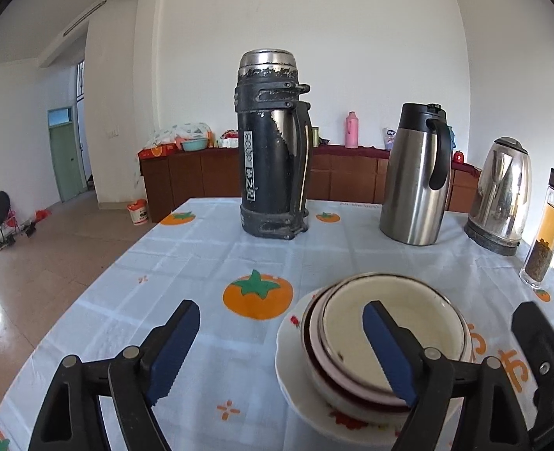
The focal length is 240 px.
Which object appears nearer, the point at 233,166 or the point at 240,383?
the point at 240,383

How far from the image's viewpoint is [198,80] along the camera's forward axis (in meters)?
2.212

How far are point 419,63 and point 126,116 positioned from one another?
3.508 metres

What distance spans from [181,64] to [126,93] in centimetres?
89.5

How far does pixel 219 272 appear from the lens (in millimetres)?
339

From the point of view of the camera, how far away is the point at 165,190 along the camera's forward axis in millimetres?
2349

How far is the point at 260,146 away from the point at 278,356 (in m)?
0.309

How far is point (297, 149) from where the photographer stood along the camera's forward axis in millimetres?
366

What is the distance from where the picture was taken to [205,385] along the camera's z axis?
0.175 meters

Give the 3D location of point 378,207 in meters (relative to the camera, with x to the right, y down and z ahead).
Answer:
(0.255, -0.048, 0.568)

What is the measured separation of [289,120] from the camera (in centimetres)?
35.3

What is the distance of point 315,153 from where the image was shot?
1984mm

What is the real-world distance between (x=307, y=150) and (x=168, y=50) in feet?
9.676

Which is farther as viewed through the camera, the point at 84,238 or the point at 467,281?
the point at 84,238

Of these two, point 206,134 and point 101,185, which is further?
point 101,185

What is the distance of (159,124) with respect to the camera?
2492 mm

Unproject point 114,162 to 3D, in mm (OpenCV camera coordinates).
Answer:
(-2326, -932, 2774)

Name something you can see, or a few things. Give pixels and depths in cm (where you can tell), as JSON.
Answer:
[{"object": "black handle", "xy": [443, 158], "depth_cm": 28.6}, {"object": "shiny electric kettle", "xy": [501, 195]}, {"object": "low brown cabinet", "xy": [199, 175], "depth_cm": 222.1}, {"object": "worn black thermos", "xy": [273, 145], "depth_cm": 36.8}, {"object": "green door", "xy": [65, 157]}]
